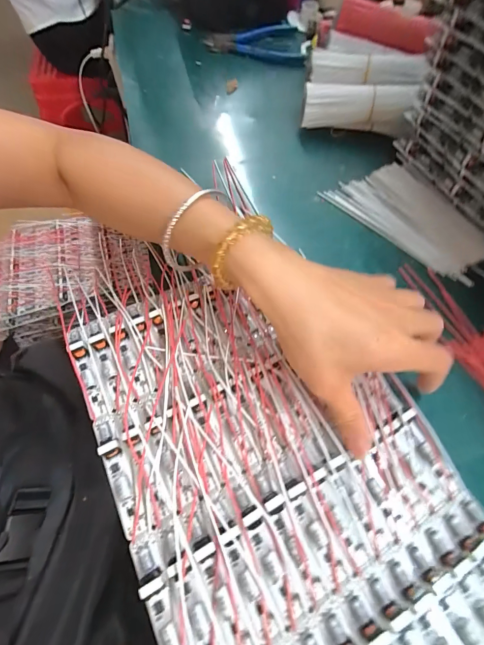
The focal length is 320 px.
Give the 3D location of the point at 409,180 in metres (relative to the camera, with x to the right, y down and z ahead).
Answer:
(0.184, -0.157, 0.343)

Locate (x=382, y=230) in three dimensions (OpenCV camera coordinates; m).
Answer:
(0.139, -0.092, 0.312)

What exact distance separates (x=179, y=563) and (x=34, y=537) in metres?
0.174

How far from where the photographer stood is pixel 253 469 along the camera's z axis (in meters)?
0.214

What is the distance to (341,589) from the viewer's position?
0.188 metres

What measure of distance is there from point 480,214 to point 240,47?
40.9 centimetres

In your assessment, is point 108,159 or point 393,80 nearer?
point 108,159

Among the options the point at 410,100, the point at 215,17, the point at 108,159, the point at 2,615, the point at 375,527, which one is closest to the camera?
the point at 375,527

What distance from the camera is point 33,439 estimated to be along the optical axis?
316mm

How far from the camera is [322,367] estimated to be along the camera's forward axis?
18.4 cm

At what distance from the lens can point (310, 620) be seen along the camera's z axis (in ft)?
0.596

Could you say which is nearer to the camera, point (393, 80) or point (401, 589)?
point (401, 589)

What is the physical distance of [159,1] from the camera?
544 mm

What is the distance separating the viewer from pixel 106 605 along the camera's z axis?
0.324 meters

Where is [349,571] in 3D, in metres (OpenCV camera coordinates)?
(0.061, 0.141, 0.190)

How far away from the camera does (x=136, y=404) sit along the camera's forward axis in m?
0.231

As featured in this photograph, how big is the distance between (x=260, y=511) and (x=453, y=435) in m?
0.147

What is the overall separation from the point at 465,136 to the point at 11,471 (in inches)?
19.50

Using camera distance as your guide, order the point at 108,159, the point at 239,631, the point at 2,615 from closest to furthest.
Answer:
the point at 239,631 < the point at 108,159 < the point at 2,615

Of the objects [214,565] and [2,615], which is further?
[2,615]

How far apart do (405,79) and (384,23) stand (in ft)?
0.265

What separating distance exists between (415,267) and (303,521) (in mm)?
232

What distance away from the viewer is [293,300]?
0.582ft
